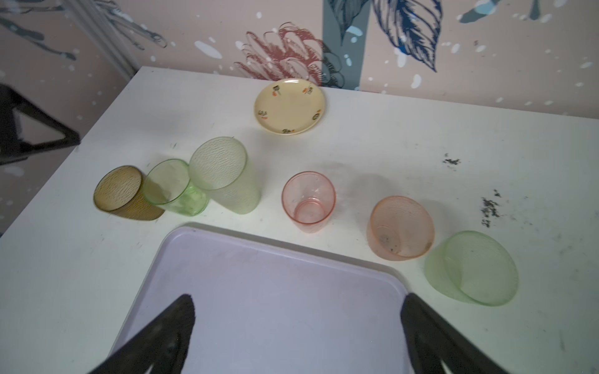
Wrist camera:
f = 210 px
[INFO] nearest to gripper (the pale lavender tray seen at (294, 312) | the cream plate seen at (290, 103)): pale lavender tray
